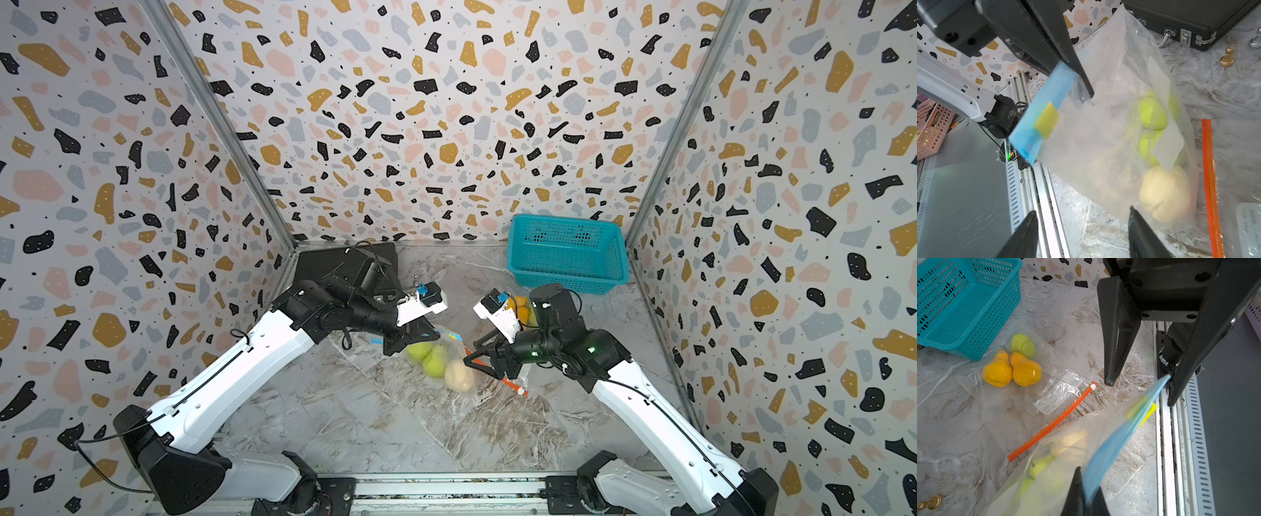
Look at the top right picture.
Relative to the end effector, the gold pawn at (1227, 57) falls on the right.
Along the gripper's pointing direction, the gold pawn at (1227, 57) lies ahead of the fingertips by 12.6 in.
